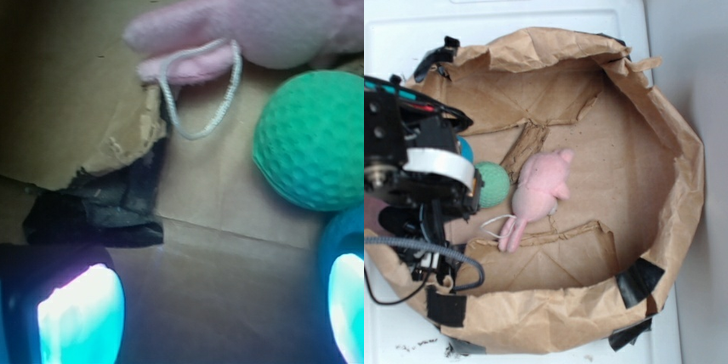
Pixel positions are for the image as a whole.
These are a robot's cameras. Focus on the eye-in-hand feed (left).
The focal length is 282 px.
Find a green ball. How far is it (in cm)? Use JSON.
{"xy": [327, 141], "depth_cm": 6.8}
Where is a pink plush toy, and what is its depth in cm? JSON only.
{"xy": [308, 3], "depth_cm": 6.9}
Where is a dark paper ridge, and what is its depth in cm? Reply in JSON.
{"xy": [125, 198], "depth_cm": 9.4}
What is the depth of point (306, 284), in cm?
9.2
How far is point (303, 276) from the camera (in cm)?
9.2
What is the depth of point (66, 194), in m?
0.097
